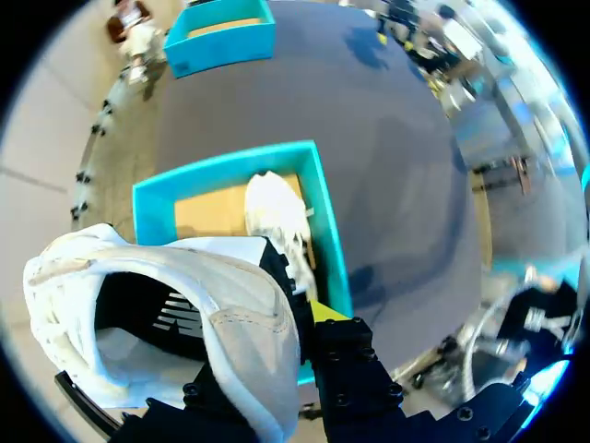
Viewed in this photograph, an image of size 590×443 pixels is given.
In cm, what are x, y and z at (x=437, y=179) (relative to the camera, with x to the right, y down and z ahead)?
(43.6, -14.1, 46.1)

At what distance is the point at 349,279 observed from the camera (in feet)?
1.333

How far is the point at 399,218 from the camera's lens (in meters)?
0.432

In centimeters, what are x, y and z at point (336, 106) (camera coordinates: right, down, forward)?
(11.2, -31.3, 43.4)

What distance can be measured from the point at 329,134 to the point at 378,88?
28.7 centimetres

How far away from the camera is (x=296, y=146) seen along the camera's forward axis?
0.267 meters

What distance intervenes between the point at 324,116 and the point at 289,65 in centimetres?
22.1

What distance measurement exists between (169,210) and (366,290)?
462 mm

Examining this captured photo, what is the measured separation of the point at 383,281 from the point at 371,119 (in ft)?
1.383

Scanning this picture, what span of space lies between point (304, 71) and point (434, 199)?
0.528 metres

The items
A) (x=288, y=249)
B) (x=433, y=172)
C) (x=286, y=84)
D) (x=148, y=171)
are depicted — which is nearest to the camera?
(x=288, y=249)

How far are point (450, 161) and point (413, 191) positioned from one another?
0.255m

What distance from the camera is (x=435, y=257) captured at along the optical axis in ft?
1.447

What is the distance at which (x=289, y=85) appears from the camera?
424mm

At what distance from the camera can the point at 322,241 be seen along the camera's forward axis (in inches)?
12.66

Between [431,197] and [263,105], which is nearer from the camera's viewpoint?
[263,105]

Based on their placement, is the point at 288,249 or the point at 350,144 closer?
the point at 288,249

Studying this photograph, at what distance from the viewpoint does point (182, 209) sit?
0.367 m

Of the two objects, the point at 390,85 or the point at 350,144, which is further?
the point at 390,85

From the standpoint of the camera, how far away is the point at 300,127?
41.7 centimetres

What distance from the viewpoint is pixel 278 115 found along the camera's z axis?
414 millimetres

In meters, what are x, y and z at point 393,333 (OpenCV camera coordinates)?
(0.265, 0.285, 0.412)

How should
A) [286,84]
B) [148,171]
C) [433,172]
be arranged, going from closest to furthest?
[148,171] → [286,84] → [433,172]
